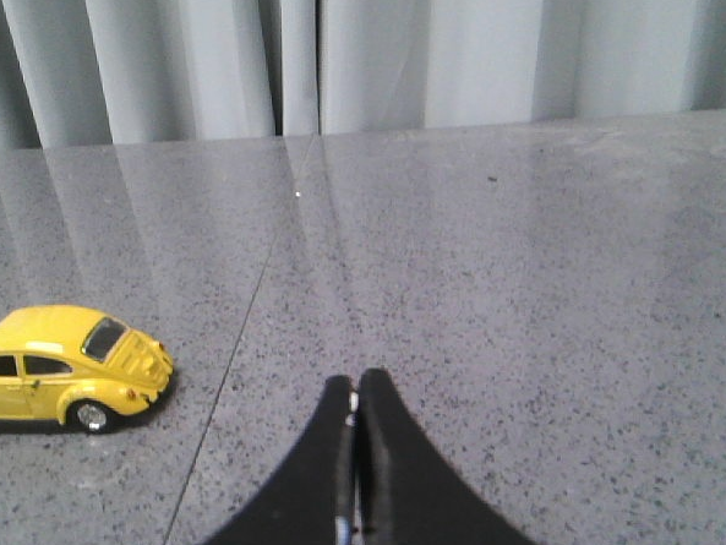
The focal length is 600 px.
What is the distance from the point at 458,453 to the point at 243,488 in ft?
0.261

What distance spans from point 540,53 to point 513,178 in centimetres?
21.3

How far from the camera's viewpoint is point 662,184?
1.545 ft

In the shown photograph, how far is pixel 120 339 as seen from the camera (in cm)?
25.7

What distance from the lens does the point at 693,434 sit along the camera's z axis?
9.06 inches

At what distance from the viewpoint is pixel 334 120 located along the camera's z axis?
67.4cm

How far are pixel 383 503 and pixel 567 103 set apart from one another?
27.43 inches

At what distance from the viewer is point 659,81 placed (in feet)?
2.167

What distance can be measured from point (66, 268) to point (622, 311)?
1.104ft

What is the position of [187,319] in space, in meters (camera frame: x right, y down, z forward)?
(-0.095, 0.025, 0.327)

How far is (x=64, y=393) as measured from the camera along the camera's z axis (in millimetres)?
243

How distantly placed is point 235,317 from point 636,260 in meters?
0.234

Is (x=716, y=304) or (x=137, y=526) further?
(x=716, y=304)

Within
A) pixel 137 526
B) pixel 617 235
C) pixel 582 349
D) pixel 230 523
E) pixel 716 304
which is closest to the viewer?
pixel 230 523

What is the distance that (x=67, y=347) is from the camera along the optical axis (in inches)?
9.59

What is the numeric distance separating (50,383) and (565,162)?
1.462ft

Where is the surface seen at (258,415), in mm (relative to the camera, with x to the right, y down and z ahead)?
(-43, 60, 253)

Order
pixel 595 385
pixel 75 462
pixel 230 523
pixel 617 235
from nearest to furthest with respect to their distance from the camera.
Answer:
pixel 230 523 → pixel 75 462 → pixel 595 385 → pixel 617 235

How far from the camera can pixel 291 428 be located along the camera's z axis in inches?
9.68

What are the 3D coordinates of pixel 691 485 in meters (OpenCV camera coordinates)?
(0.111, 0.072, 0.209)

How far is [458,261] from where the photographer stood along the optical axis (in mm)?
371

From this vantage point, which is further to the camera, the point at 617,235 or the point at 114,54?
the point at 114,54
